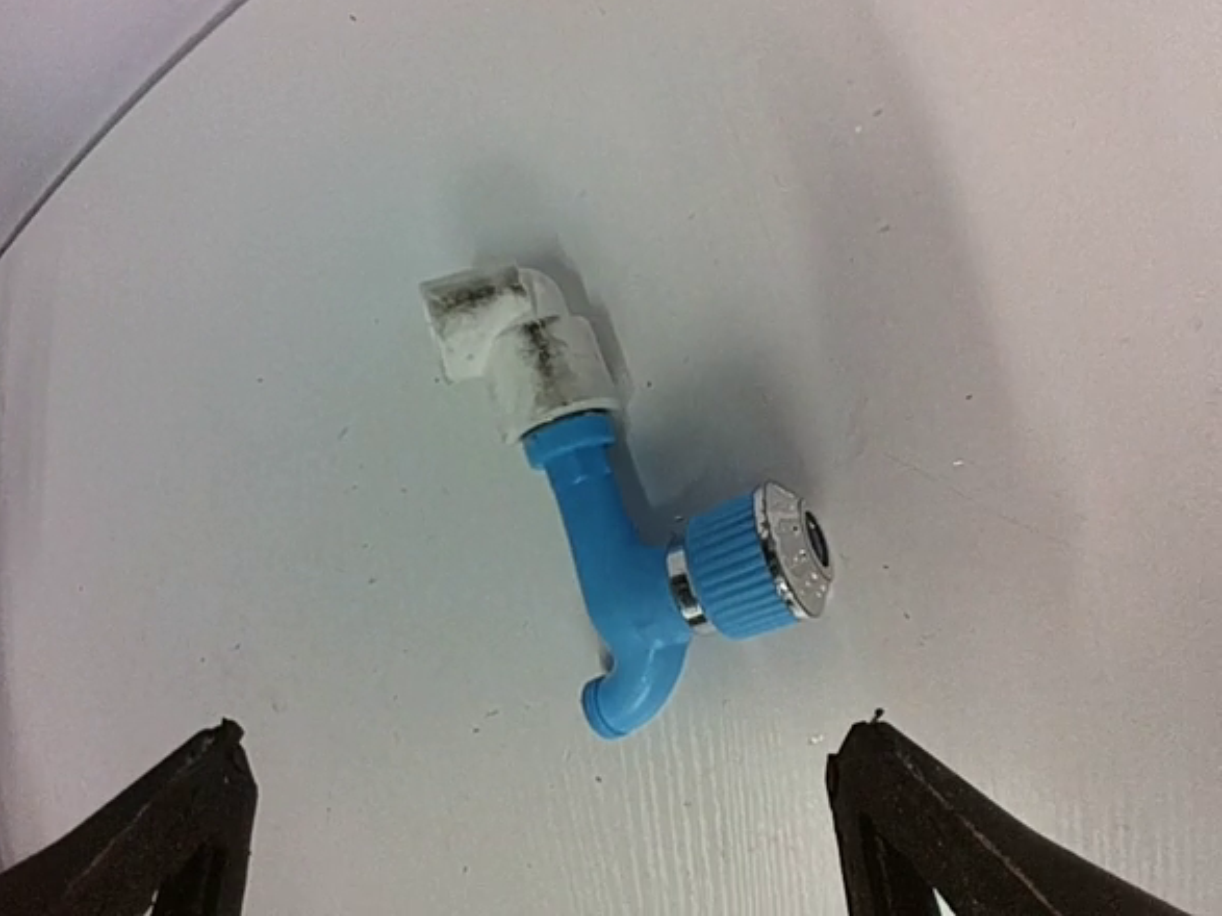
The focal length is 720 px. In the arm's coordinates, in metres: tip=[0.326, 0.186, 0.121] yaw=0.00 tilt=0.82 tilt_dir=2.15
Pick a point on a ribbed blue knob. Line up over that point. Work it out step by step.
Ribbed blue knob: pixel (733, 581)
Spot straight below the gripper: (758, 658)
Offset right in the picture ~ 0.002 m
Offset up in the picture ~ 0.025 m
Picture right, in the arm's axes = (cos(yaw), sin(yaw)) = (cos(0.00), sin(0.00)) = (1.000, 0.000)
Picture up, in the arm's axes = (-sin(yaw), cos(yaw)) = (0.000, 1.000)
Move = offset right * picture right + offset up * picture up = 0.002 * (1.000, 0.000) + 0.025 * (0.000, 1.000) = (0.002, 0.025) m
New position = tip + move = (0.326, 0.186) + (0.002, 0.025) = (0.328, 0.211) m
Length of the move = sqrt(0.002**2 + 0.025**2) = 0.025 m
Lined up before the move (within 0.02 m)? 0.025 >= 0.02, so no
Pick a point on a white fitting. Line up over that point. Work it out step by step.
White fitting: pixel (506, 332)
Spot straight below the gripper: (758, 658)
Offset right in the picture ~ -0.072 m
Offset up in the picture ~ 0.104 m
Picture right, in the arm's axes = (cos(yaw), sin(yaw)) = (cos(0.00), sin(0.00)) = (1.000, 0.000)
Picture up, in the arm's axes = (-sin(yaw), cos(yaw)) = (0.000, 1.000)
Move = offset right * picture right + offset up * picture up = -0.072 * (1.000, 0.000) + 0.104 * (0.000, 1.000) = (-0.072, 0.104) m
New position = tip + move = (0.326, 0.186) + (-0.072, 0.104) = (0.254, 0.290) m
Length of the move = sqrt((-0.072)**2 + 0.104**2) = 0.126 m
Lined up before the move (within 0.02 m)? 0.126 >= 0.02, so no
